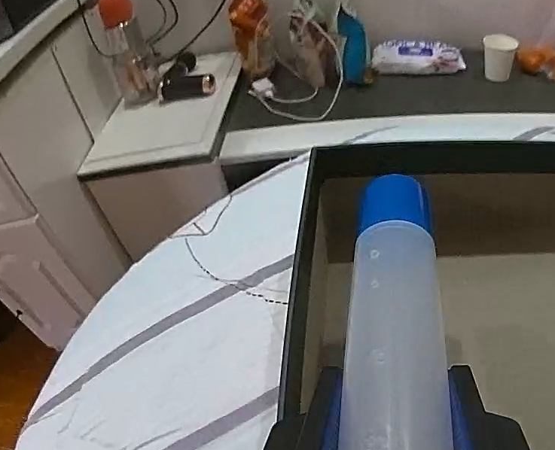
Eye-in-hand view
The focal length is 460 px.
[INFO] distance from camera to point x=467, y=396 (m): 0.092
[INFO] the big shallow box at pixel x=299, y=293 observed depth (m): 0.161
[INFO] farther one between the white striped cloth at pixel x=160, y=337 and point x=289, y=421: white striped cloth at pixel x=160, y=337
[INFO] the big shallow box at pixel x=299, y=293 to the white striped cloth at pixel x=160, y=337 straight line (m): 0.095
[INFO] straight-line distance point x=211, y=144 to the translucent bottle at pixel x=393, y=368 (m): 0.754
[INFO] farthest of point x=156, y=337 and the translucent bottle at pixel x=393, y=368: point x=156, y=337
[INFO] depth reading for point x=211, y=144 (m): 0.816
